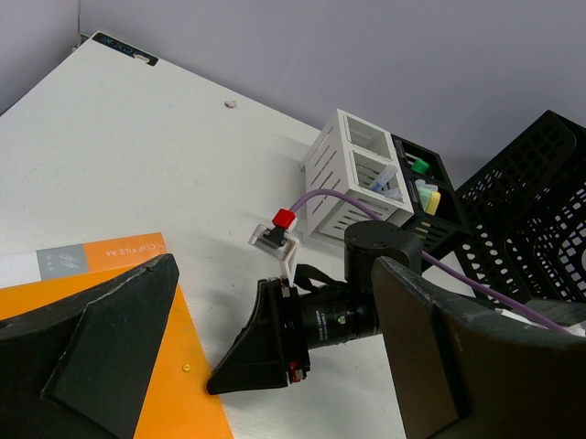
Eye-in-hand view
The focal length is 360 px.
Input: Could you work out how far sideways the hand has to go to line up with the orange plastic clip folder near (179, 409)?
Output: 0.096 m left
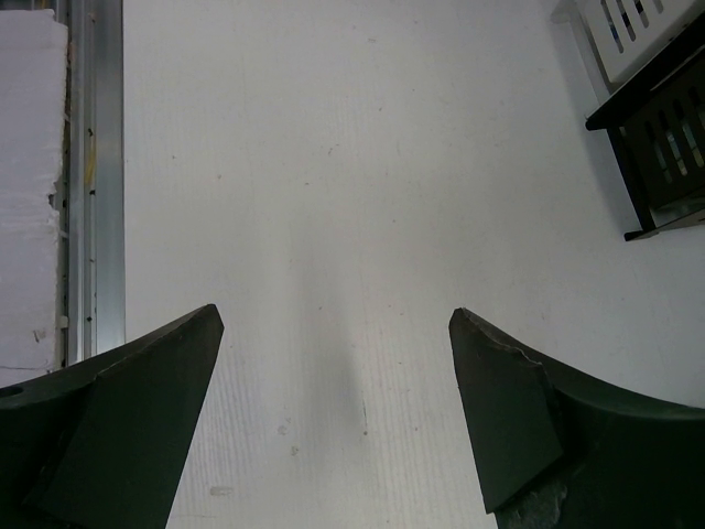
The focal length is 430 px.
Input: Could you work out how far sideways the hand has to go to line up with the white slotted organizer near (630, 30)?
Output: 0.212 m right
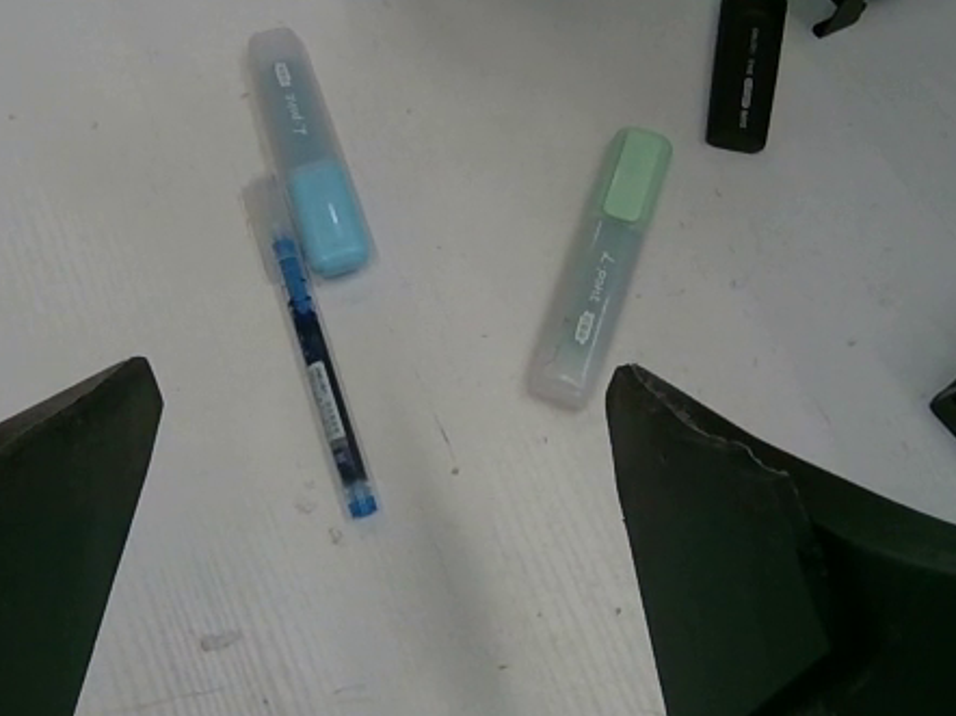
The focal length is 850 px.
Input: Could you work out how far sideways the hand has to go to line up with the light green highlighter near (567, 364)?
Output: 0.062 m right
